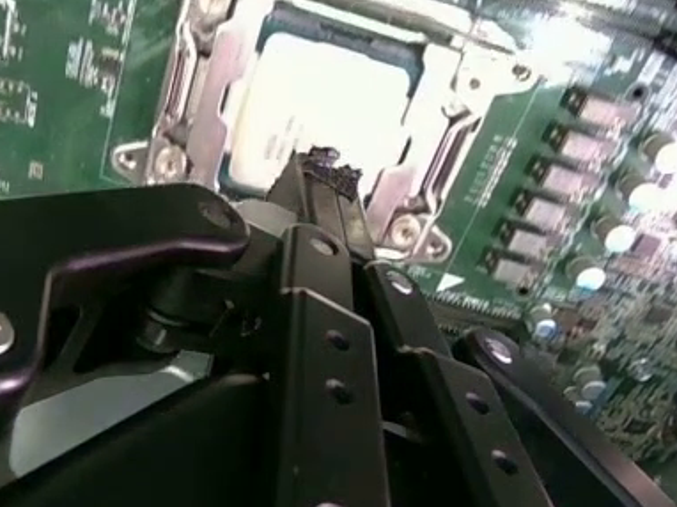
Please tell me the depth of the cpu cover near (463,85) as seen from the camera.
(A) 7.3 in
(B) 12.8 in
Answer:
(A) 7.3 in
Please tell me the depth of the point at (91,61) as seen from the camera.
(A) 13.1 in
(B) 24.0 in
(C) 44.1 in
(D) 7.1 in
Answer:
(D) 7.1 in
Please tell me the depth of the point at (576,350) as seen from the camera.
(A) 5.0 in
(B) 9.3 in
(C) 17.6 in
(D) 33.2 in
Answer:
(B) 9.3 in
